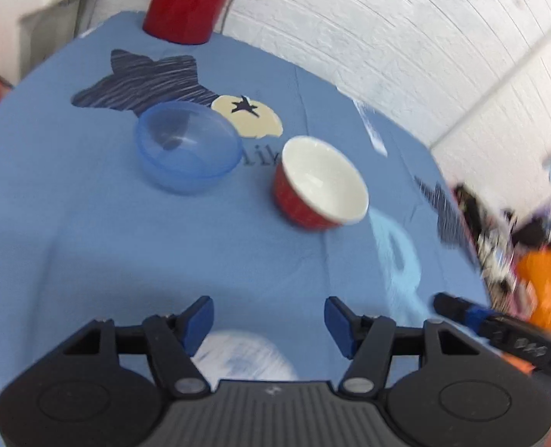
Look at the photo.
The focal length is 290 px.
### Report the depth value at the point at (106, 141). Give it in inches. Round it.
10 in

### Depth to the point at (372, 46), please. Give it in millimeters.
537 mm

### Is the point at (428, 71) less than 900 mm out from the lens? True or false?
true

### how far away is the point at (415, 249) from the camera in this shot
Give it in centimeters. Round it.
41 cm

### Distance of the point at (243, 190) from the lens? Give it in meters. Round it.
0.30 m

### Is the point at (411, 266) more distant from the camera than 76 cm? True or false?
false

